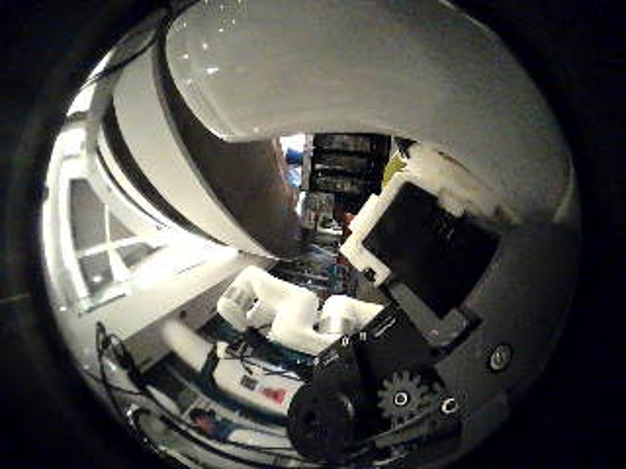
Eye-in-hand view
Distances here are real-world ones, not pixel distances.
The straight-line distance between point <231, 311> and point <194, 202> is 201 cm.
The z-distance from the camera to point <261, 174> is 234 cm.
The range from the camera to point <214, 172> is 146 cm.
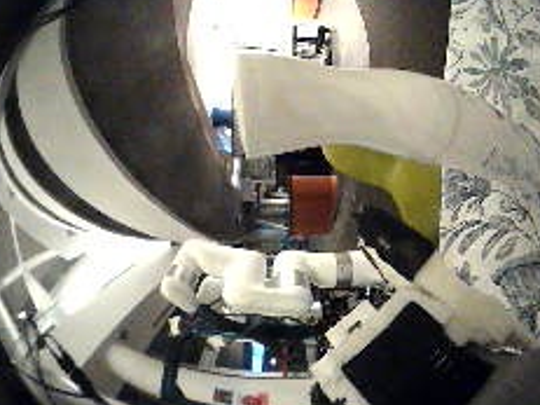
The straight-line distance between point <286, 300> and point <316, 263> is 13 cm.
The z-distance from the camera to point <169, 101> is 189 cm.
The range from the camera to point <286, 300> is 34 cm.
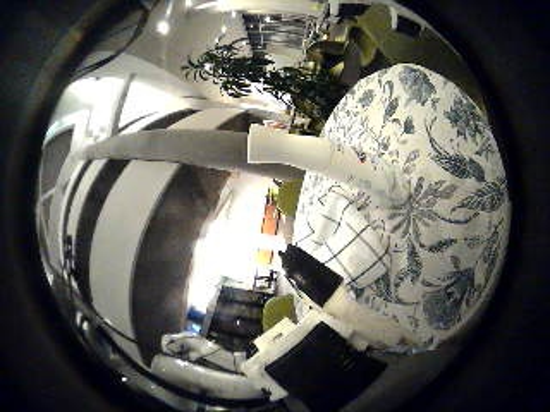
The straight-line distance between point <160, 165> and point <238, 143> is 135 cm.
The z-distance from the camera to point <189, 212> is 218 cm.
The range from the camera to point <365, 110> is 27 cm.
